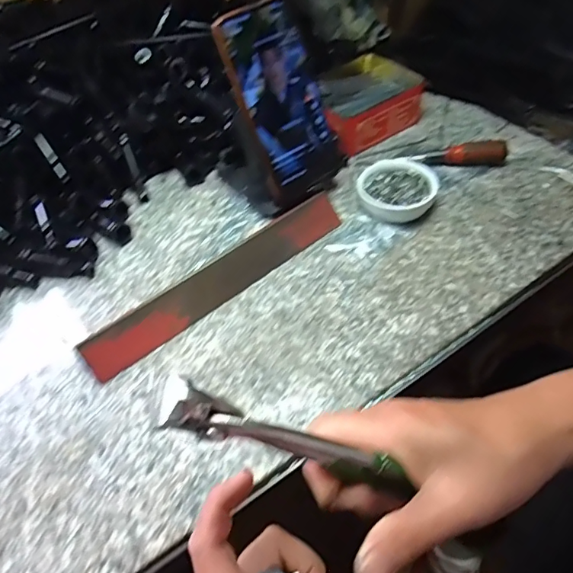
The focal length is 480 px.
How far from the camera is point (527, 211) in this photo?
1.524 ft

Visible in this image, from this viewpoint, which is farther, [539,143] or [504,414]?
[539,143]

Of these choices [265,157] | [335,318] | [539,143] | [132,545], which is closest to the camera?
[132,545]

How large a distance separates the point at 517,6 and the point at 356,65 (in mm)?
225

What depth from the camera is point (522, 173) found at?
50.3 centimetres

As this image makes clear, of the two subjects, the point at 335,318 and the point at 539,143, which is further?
the point at 539,143

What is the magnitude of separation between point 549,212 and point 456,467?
0.33m

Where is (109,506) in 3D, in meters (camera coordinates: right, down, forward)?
(-0.116, 0.144, 0.317)

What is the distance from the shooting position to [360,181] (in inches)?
18.78

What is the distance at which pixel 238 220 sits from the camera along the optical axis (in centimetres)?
48.8

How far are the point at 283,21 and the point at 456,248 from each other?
25.2 centimetres

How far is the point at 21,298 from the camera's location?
0.44m

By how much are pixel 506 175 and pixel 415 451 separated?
0.37 meters

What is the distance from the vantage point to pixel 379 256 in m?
0.44

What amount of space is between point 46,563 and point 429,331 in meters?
0.31

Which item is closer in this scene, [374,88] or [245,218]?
[245,218]

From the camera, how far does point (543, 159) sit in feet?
1.69

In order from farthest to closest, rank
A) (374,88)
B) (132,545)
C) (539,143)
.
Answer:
(374,88), (539,143), (132,545)

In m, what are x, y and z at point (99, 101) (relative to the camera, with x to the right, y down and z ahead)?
(-0.201, -0.199, 0.522)

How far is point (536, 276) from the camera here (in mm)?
413

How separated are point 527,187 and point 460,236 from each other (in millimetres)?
104

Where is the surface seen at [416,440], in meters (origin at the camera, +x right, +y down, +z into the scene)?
(0.063, 0.074, 0.234)

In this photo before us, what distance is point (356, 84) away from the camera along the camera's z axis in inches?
23.09
